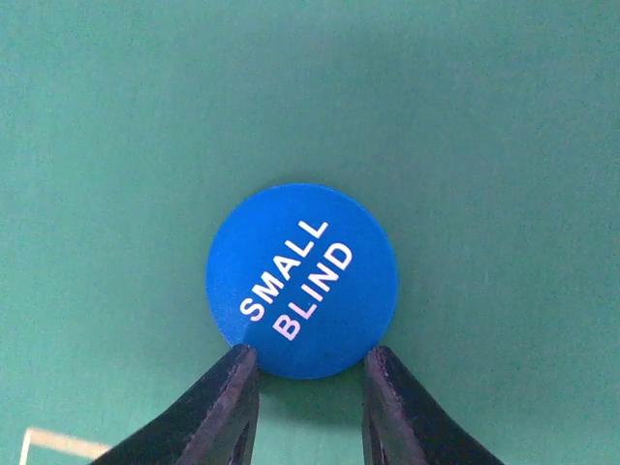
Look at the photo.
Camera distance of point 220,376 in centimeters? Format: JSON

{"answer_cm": 7.3}

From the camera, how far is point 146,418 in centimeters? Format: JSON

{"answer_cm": 10.1}

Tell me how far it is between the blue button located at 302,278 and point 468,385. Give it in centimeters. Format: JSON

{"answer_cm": 5.0}

